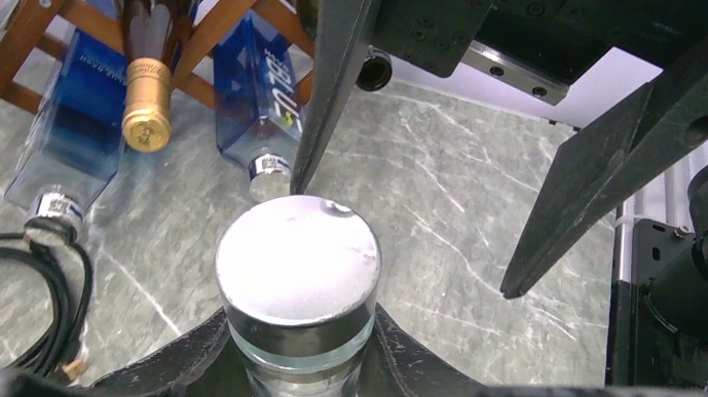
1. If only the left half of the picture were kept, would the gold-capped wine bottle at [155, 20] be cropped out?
No.
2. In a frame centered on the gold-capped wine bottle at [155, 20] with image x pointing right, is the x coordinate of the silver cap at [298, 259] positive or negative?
Positive.
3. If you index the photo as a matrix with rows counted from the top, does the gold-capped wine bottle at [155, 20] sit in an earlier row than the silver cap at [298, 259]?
Yes.
